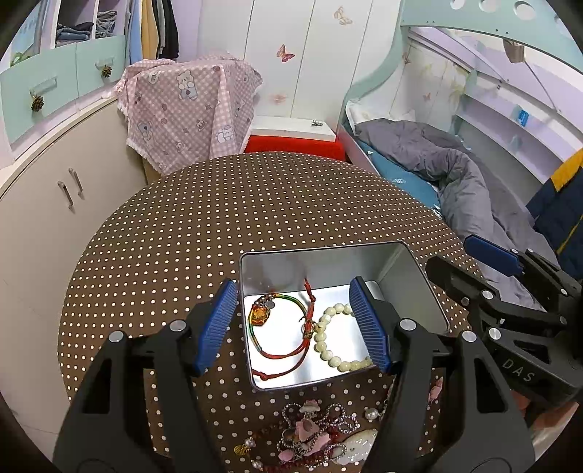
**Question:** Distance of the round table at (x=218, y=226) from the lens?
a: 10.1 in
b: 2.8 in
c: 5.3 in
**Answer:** a

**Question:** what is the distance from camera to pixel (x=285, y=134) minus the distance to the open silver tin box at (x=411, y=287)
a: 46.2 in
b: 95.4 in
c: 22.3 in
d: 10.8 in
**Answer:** a

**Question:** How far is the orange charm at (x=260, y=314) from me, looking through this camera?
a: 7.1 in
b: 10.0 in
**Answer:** a

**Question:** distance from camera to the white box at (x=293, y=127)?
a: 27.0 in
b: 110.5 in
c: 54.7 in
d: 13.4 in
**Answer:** c

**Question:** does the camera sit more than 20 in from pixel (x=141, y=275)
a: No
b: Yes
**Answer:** a

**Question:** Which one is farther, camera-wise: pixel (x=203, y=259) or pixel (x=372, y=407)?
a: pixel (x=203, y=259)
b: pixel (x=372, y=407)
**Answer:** a

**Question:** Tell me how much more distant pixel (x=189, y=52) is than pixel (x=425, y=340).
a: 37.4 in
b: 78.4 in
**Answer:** a

